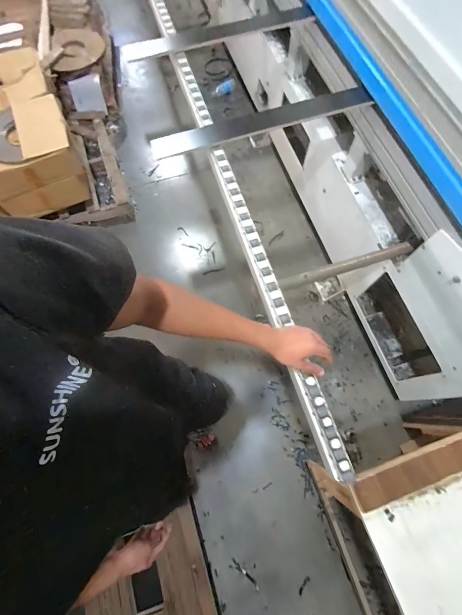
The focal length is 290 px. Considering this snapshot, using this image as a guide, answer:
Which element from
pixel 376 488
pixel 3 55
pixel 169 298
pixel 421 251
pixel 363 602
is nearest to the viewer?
pixel 169 298

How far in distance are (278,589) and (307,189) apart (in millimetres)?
1940

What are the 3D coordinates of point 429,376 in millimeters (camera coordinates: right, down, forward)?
(792, 277, 1164)

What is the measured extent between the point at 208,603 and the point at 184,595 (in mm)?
123

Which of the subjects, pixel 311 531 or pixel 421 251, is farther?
pixel 311 531

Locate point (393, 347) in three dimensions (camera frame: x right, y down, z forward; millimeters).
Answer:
(812, 201, 1461)

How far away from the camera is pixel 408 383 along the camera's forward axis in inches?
50.77

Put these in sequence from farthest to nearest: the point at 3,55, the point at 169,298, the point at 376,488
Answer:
the point at 3,55, the point at 376,488, the point at 169,298

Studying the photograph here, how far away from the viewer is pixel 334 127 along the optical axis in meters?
1.421

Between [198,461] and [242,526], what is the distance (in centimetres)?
34.8

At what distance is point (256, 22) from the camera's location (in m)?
1.226

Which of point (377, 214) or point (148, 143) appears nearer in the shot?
point (377, 214)

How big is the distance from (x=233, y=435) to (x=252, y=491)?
262 mm

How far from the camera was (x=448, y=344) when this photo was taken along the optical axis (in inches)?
41.76

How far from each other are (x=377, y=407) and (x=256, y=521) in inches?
32.06

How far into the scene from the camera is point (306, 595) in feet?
4.145

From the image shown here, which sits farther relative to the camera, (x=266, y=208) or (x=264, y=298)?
(x=266, y=208)

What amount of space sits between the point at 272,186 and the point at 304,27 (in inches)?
30.27

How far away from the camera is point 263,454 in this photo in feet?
4.762

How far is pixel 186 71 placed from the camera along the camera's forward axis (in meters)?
1.125

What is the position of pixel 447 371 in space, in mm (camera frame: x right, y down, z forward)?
(793, 235, 1072)

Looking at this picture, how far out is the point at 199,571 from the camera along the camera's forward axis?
1334 mm

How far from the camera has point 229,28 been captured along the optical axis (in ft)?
4.088
